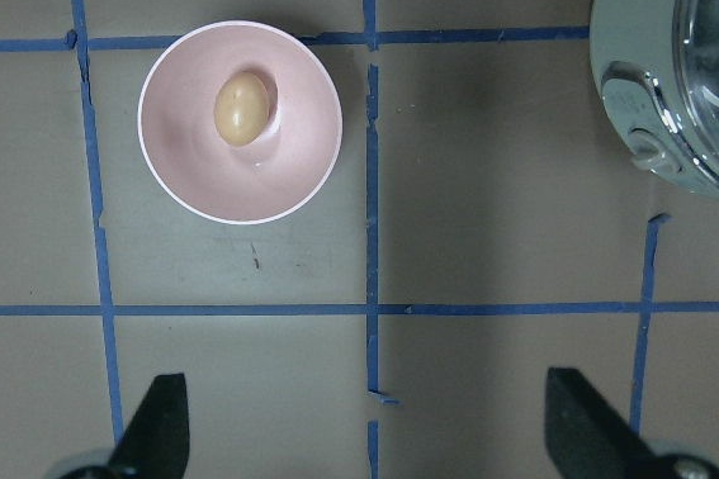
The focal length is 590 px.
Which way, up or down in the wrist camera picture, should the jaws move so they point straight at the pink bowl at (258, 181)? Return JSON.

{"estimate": "up"}

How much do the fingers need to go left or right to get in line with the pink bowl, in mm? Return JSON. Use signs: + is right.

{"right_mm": -57}

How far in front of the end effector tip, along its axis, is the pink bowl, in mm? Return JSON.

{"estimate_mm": 291}

